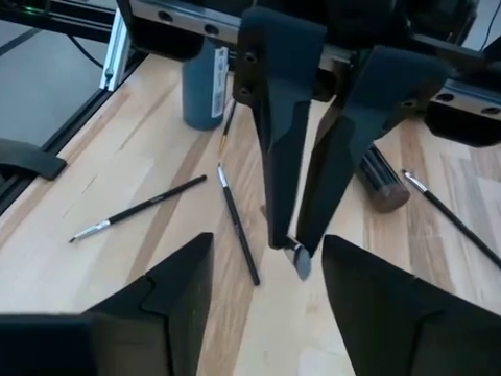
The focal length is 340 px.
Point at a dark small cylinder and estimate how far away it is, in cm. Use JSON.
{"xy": [377, 175], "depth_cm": 33.2}
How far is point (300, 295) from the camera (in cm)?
27.7
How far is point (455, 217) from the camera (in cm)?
34.4
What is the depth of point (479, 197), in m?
0.370
